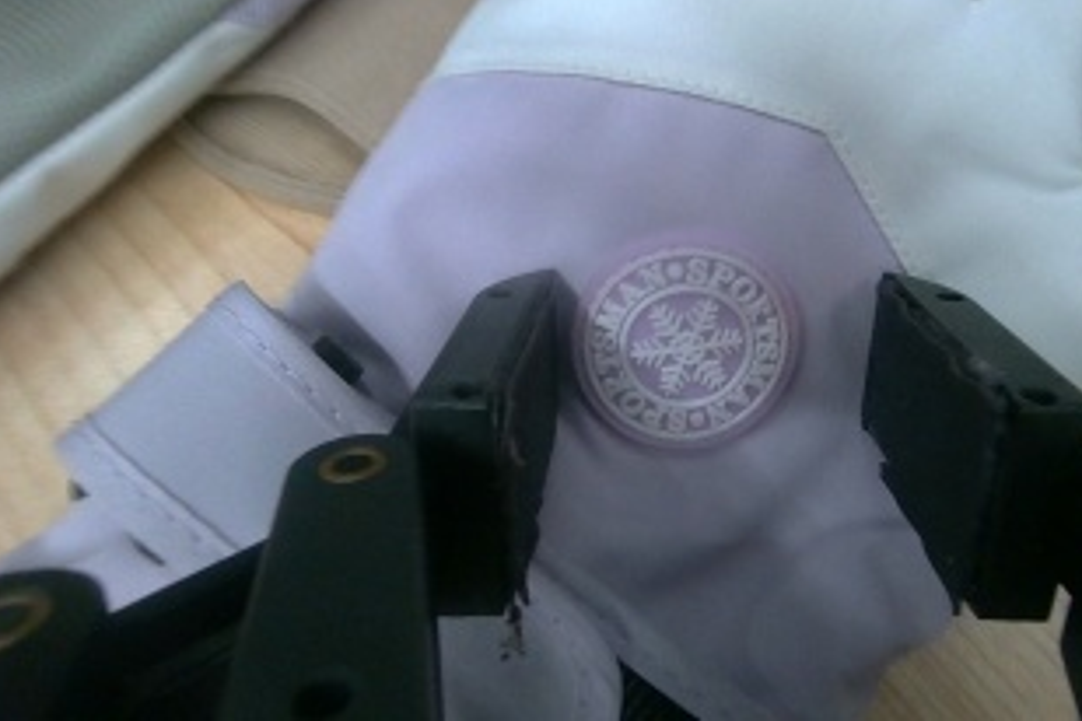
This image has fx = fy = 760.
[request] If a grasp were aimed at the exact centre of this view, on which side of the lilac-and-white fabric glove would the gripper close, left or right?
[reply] Left.
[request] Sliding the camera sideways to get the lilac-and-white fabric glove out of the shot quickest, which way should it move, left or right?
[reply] Left.
